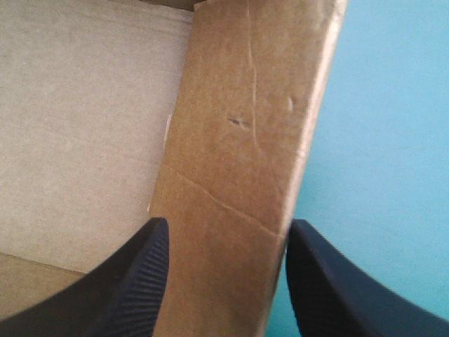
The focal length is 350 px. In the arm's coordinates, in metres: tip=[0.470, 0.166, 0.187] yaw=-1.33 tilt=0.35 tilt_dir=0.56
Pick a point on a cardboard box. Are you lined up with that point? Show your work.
Cardboard box: at (91, 69)
Spot straight below the gripper: (229, 237)
Gap right in the image ~ -0.097 m
Gap up in the image ~ 0.078 m
Image right, in the arm's axes = (cos(yaw), sin(yaw)) = (cos(-1.33), sin(-1.33)) = (0.238, -0.971)
Image up, in the arm's axes = (-sin(yaw), cos(yaw)) = (0.971, 0.238)
Move = gap right * image right + gap up * image up = -0.097 * (0.238, -0.971) + 0.078 * (0.971, 0.238) = (0.053, 0.113) m
New position = tip + move = (0.470, 0.166) + (0.053, 0.113) = (0.523, 0.279) m
Distance to move = sqrt(0.053**2 + 0.113**2) = 0.125 m
Lined up (within 0.02 m)? 0.125 >= 0.02, so no
